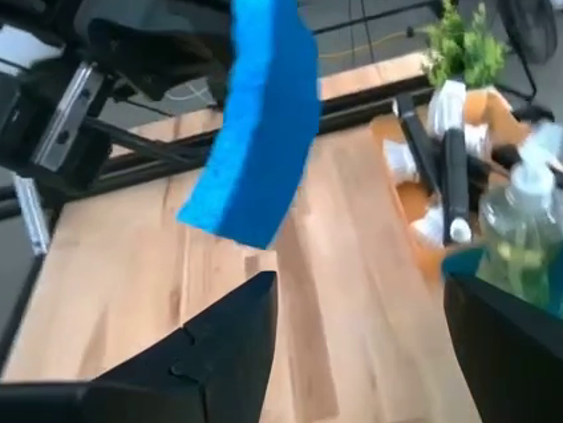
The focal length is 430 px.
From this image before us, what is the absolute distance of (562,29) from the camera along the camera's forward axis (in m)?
2.237

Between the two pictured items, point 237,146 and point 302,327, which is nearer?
point 237,146

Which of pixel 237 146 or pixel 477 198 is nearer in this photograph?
pixel 237 146

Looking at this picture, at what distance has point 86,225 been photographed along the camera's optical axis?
724 millimetres

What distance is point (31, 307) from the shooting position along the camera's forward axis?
2.064 feet

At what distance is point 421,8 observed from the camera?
9.280 feet

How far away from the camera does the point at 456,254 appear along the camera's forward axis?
1.406ft

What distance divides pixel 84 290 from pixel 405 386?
17.81 inches

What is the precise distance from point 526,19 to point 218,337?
2231 millimetres

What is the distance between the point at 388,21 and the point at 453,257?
277.9 cm

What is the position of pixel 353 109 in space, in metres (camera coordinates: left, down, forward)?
(-0.128, -0.177, 0.742)

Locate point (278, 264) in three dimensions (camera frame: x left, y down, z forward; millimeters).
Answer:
(3, 69, 566)

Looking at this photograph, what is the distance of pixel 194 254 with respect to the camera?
2.025ft

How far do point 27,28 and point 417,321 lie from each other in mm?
419

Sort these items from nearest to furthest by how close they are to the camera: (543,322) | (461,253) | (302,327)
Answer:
1. (543,322)
2. (461,253)
3. (302,327)

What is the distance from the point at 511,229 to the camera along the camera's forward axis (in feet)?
0.915

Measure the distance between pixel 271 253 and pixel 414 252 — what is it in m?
0.191

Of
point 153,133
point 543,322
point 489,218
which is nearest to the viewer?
point 543,322

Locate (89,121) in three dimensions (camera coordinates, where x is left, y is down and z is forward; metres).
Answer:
(0.088, -0.041, 0.208)

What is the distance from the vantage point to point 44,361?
1.834ft

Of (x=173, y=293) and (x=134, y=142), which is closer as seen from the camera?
(x=173, y=293)

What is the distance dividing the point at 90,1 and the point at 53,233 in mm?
643

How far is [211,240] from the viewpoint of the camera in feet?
2.063
